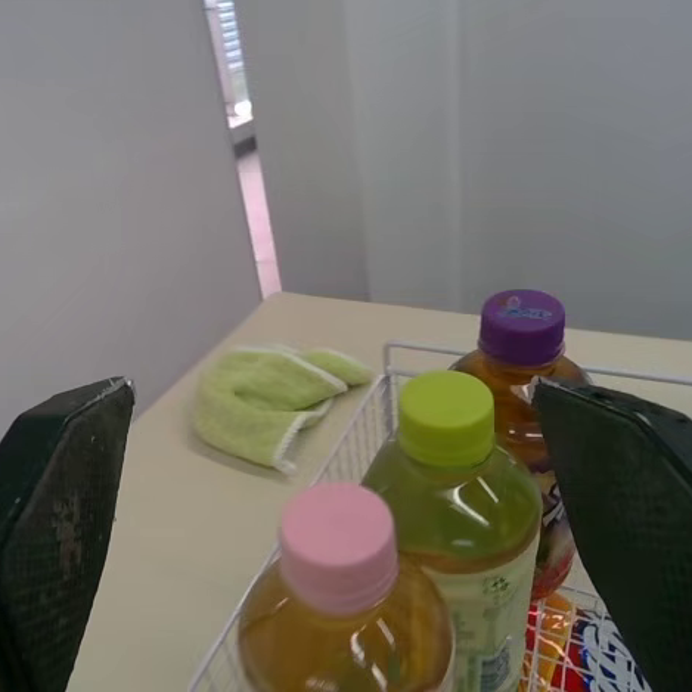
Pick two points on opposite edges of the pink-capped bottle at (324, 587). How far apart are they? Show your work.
Actual span ≈ 5.2 cm
Endpoints: (254, 587), (434, 587)
Span in pixels = 434 − 254 = 180 px
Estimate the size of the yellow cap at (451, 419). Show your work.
Actual span ≈ 2.8 cm
Endpoints: (399, 419), (493, 419)
Span in pixels = 493 − 399 = 94 px
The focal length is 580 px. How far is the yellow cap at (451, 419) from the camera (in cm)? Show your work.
Depth = focal length × actual span / span in pixels = 580 × 2.8 / 94 = 17.3 cm
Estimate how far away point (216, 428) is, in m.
0.60
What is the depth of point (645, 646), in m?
0.07
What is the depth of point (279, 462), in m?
0.57
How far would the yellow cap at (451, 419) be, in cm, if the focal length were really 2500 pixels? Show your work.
Depth = focal length × actual span / span in pixels = 2500 × 2.8 / 94 = 74.5 cm
